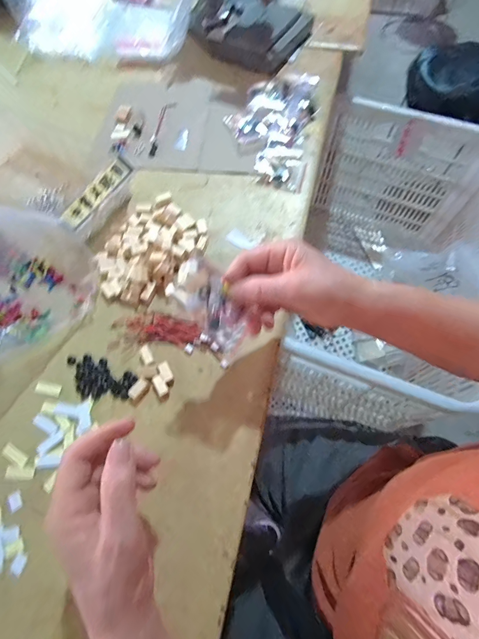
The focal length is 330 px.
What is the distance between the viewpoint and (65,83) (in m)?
0.581

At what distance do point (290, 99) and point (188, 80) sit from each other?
0.186 meters

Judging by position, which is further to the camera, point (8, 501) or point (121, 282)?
point (121, 282)

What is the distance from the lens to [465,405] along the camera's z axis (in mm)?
420

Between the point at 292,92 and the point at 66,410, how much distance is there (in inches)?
22.95

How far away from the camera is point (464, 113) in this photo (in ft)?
3.534

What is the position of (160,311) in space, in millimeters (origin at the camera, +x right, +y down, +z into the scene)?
(-95, -9, 386)

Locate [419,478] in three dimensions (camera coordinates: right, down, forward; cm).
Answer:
(17.9, 15.8, 32.4)

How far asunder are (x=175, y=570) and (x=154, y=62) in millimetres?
761

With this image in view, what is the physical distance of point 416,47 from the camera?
2030mm

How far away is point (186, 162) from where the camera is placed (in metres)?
0.502

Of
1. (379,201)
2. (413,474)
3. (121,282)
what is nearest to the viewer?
(413,474)

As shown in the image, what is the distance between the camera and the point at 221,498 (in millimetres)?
306

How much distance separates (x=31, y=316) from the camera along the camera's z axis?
1.257ft

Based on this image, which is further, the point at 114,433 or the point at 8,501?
the point at 8,501

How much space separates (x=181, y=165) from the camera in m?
0.500

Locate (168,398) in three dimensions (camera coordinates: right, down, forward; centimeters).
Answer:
(-7.6, 8.4, 34.5)

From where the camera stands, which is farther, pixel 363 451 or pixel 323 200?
pixel 323 200

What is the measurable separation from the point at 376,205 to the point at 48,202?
811 mm

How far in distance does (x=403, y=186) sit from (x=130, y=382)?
32.96 inches

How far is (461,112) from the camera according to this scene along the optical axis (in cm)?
108.2

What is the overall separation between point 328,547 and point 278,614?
0.124 meters

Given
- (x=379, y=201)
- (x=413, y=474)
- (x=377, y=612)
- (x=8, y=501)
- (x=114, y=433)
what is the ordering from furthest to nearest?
1. (x=379, y=201)
2. (x=413, y=474)
3. (x=8, y=501)
4. (x=377, y=612)
5. (x=114, y=433)
